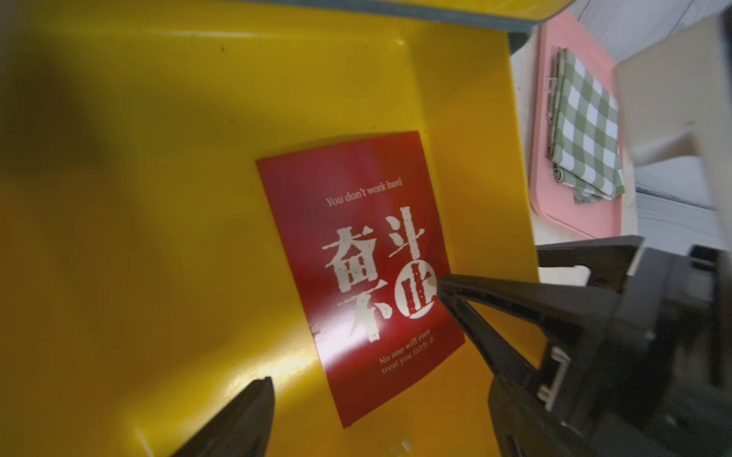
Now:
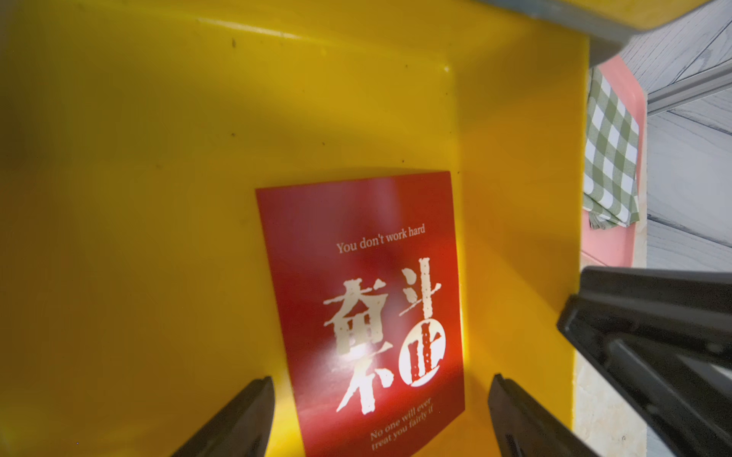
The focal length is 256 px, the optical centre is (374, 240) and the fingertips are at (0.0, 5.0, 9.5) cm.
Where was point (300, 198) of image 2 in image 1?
[292, 164]
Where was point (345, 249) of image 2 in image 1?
[333, 202]
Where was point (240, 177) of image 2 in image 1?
[243, 152]
